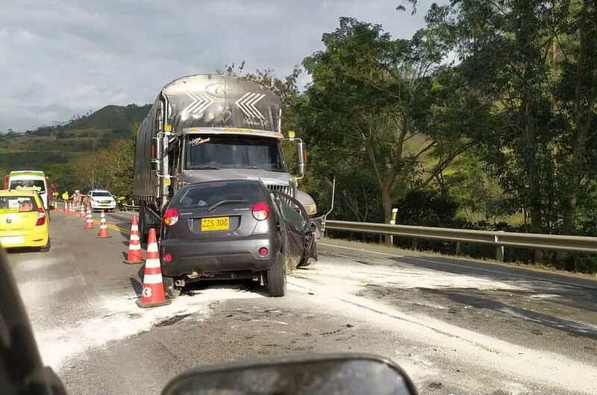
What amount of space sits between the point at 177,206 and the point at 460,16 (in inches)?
569

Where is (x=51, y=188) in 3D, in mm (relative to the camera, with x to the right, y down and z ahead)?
(-15129, -525, 34125)

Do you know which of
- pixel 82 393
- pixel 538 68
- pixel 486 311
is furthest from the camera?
pixel 538 68

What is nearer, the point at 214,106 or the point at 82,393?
the point at 82,393

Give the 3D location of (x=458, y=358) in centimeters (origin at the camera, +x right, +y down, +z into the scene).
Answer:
(138, 138, 480)

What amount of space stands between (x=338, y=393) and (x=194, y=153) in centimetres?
1037

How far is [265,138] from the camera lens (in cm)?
1223

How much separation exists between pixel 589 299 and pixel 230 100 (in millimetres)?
8060

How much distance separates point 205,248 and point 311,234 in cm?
308

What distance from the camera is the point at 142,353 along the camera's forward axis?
5.07m

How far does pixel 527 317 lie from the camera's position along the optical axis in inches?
255

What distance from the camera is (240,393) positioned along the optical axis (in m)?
1.36

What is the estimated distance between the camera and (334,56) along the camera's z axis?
2281 centimetres

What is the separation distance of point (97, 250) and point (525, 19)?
1340 cm

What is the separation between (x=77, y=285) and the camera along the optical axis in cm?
902

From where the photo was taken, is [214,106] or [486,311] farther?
[214,106]

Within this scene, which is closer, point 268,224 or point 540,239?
point 268,224

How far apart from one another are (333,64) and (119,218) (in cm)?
1615

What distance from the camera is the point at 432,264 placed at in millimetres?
12195

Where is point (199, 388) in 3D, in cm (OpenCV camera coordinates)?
(-24, 46, 135)

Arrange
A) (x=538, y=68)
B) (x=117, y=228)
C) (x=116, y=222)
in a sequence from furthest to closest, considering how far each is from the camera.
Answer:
(x=116, y=222), (x=117, y=228), (x=538, y=68)

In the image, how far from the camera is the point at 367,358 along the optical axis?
1.53 meters

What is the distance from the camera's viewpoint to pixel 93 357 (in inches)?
197
